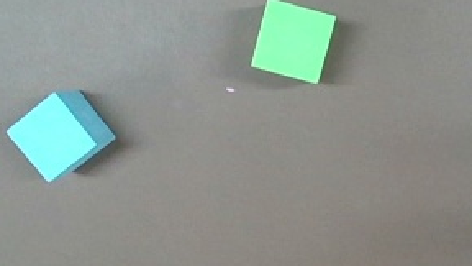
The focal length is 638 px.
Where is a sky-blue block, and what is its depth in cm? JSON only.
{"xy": [59, 135], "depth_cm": 56.1}
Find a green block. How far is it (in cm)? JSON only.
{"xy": [294, 40], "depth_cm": 55.1}
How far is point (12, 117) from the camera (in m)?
0.625
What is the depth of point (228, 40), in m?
0.611
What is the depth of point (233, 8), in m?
0.606
